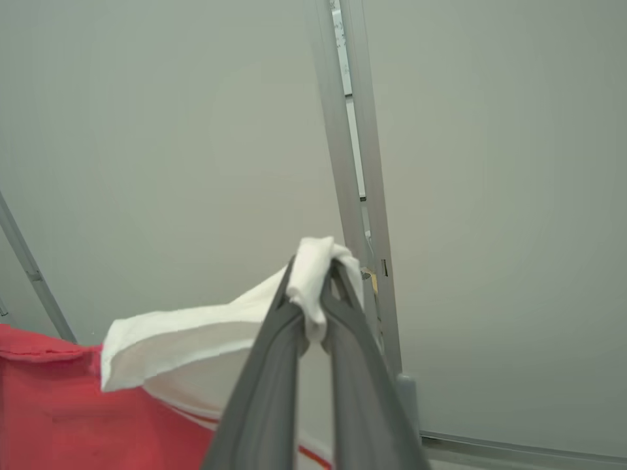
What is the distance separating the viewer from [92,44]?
0.459 meters

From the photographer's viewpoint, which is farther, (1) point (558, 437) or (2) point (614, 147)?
(1) point (558, 437)

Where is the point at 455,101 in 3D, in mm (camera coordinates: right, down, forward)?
(154, -145, 354)

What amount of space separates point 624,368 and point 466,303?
0.728 ft

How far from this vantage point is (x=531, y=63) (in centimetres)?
31.9

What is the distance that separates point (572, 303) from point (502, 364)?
13.6 centimetres

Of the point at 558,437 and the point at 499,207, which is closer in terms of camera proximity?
the point at 499,207

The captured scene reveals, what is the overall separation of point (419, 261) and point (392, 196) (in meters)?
0.101

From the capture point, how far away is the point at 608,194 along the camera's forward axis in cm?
35.3

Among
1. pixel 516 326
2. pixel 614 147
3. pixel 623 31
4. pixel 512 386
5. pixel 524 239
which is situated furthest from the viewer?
pixel 512 386

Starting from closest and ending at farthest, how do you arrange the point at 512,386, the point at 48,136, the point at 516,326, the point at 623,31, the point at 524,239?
the point at 623,31 → the point at 524,239 → the point at 516,326 → the point at 512,386 → the point at 48,136

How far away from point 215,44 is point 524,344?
1.928ft

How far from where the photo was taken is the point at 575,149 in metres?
0.339

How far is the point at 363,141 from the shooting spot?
1.346ft

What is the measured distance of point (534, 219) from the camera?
1.239 feet

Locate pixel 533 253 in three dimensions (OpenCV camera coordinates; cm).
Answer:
(26.7, 2.3, 39.7)

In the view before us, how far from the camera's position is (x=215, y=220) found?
51.6cm

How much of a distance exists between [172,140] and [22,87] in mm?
313

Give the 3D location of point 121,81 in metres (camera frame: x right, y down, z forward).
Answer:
(-0.289, -0.231, 0.469)

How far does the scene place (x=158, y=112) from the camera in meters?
0.472

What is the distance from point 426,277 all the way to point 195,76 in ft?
1.396

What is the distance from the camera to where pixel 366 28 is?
0.359m
